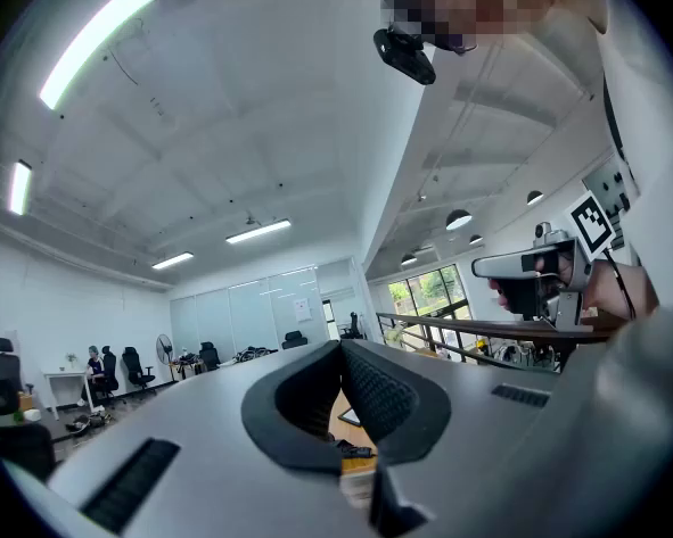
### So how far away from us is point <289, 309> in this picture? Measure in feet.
about 12.2 ft

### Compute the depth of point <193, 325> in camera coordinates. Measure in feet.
about 12.0 ft

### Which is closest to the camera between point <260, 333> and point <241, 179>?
point <241, 179>

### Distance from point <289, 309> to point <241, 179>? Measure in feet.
about 9.3 ft

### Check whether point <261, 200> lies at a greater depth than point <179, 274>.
no

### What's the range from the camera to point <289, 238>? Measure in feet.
about 13.5 ft

